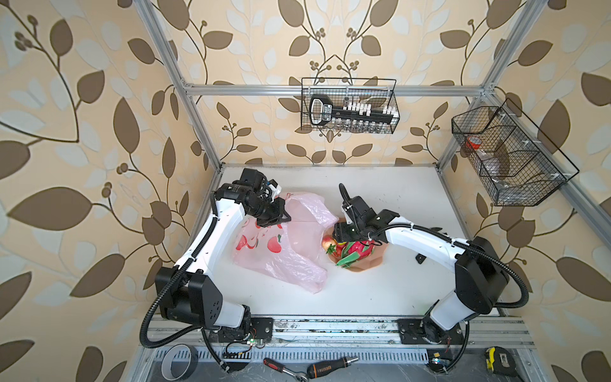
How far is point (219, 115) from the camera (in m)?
1.04
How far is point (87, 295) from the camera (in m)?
0.57
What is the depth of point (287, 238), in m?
0.74
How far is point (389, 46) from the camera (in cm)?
82.3
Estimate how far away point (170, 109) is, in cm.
89.0
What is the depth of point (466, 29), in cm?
78.3
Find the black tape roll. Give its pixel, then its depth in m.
(167, 358), 0.677 m
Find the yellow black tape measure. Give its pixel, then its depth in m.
(499, 359), 0.681 m
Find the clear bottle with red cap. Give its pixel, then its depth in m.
(494, 166), 0.802 m
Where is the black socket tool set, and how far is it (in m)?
(351, 115), 0.857 m
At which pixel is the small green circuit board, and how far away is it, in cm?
(436, 357), 72.0 cm
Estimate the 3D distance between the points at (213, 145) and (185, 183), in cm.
27.0
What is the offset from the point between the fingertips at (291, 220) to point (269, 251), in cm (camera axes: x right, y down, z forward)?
-6.5, 9.3, -3.5
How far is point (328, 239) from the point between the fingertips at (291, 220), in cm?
16.4
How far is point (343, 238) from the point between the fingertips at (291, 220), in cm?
18.4
